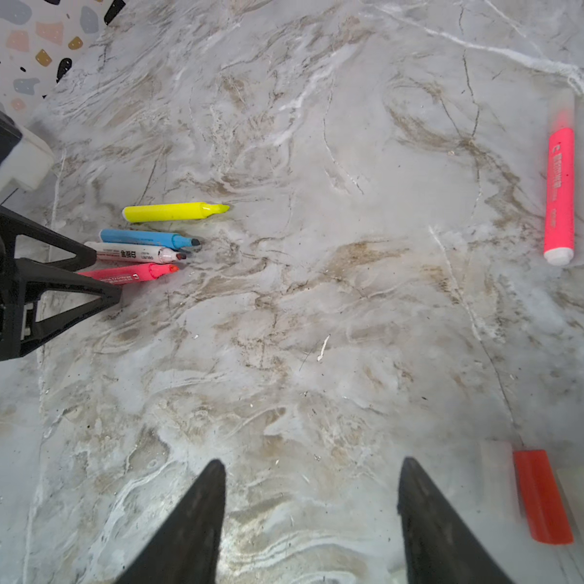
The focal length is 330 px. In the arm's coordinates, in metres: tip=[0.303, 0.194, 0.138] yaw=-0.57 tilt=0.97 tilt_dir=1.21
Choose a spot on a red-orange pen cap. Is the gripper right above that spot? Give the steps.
Red-orange pen cap: pixel (542, 498)
Spot straight below the gripper: (370, 473)
Offset right in the picture ~ 0.086 m
Offset up in the picture ~ -0.009 m
Picture right, in the arm's axes = (cos(yaw), sin(yaw)) = (cos(-0.57), sin(-0.57)) = (0.842, -0.540)
Picture up, in the arm's axes = (-sin(yaw), cos(yaw)) = (0.540, 0.842)
Move = offset right * picture right + offset up * picture up = 0.086 * (0.842, -0.540) + (-0.009) * (0.540, 0.842) = (0.068, -0.054) m
Target = tip + move = (0.303, 0.194) + (0.068, -0.054) = (0.371, 0.140) m
Distance to move = sqrt(0.068**2 + (-0.054)**2) = 0.087 m
Lined up (within 0.02 m)? 0.087 >= 0.02, so no
